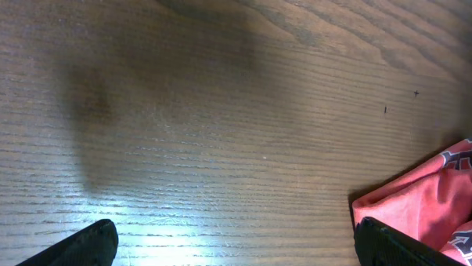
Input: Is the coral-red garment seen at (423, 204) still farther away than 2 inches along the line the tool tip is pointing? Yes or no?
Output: yes
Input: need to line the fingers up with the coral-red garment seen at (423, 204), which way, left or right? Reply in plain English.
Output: From what I can see, right.
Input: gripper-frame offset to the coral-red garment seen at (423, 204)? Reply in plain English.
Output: It's 6.3 inches to the right, 2.8 inches down and 3.9 inches forward in the gripper's frame.
